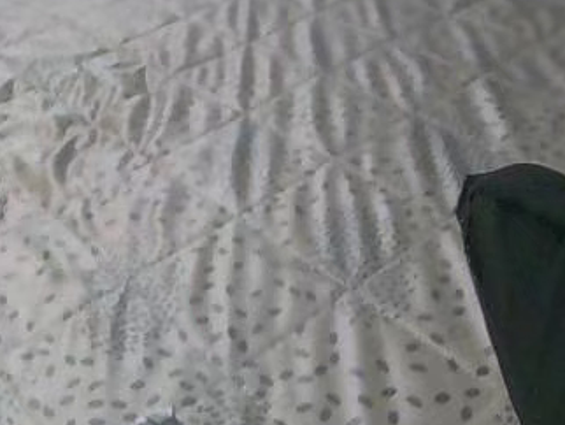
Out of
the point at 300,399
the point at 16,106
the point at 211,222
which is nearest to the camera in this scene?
the point at 300,399

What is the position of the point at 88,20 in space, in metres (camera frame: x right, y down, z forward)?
(-0.214, -0.213, 0.761)

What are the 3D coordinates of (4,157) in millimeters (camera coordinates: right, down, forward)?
(-230, -45, 567)

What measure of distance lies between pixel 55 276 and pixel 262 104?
0.818 feet

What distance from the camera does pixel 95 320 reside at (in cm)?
43.3

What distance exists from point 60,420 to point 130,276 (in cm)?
10.9

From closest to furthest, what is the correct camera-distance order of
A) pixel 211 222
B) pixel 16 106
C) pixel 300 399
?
pixel 300 399 → pixel 211 222 → pixel 16 106

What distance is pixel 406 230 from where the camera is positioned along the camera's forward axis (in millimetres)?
500

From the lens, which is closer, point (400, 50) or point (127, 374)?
point (127, 374)

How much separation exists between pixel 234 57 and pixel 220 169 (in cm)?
18.1

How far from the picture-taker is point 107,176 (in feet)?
1.784

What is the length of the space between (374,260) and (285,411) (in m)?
0.128

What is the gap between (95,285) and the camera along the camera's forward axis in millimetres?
456

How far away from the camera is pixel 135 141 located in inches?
22.90

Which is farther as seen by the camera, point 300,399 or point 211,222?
point 211,222

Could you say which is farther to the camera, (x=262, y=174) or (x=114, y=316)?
(x=262, y=174)

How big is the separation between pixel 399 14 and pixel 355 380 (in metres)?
0.465

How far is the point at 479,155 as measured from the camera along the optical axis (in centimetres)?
56.7

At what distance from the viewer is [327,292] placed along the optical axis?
0.454 m

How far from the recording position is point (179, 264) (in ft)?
1.544

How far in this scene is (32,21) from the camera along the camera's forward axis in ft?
2.512

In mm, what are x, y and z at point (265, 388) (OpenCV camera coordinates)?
(-10, 95, 401)

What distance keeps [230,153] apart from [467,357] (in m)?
0.239
